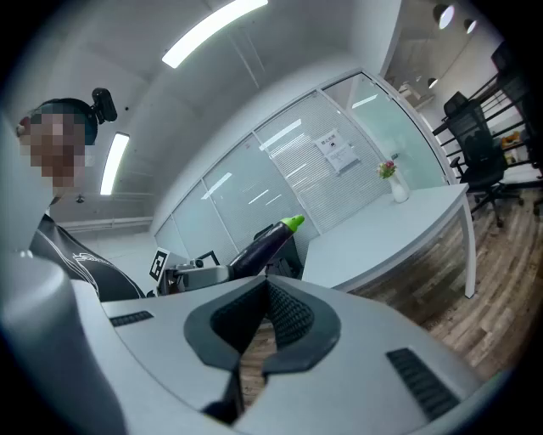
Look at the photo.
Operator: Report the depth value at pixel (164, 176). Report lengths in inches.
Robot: About 92.6 inches.
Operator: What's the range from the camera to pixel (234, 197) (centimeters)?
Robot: It's about 183.7 centimeters away.
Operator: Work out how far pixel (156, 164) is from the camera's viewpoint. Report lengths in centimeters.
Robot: Around 236.7 centimeters.
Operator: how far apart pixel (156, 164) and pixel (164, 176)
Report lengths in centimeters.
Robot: Around 48.4 centimeters.
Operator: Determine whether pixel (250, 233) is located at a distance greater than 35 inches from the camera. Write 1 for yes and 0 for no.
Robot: 1
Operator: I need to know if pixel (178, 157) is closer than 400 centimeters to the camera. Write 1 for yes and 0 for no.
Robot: 1
